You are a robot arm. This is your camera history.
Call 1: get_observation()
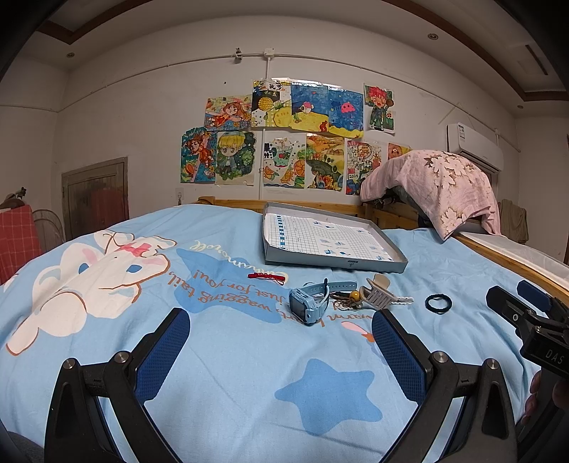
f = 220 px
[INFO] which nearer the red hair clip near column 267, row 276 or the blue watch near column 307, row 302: the blue watch
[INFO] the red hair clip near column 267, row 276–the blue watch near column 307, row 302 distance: 12.6 cm
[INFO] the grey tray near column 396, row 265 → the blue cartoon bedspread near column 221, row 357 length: 43.6 cm
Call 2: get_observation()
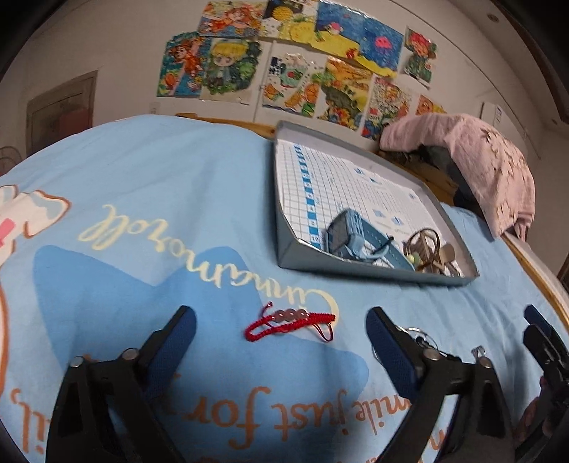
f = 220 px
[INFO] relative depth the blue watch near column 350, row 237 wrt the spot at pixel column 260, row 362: 6.9 cm
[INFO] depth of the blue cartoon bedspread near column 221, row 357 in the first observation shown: 18.7 cm
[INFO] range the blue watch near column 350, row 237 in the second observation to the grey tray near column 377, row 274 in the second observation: 5.2 cm
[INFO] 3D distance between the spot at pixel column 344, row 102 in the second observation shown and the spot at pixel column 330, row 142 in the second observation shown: 83.5 cm
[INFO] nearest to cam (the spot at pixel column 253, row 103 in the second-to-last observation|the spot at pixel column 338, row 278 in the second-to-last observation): the spot at pixel column 338, row 278 in the second-to-last observation
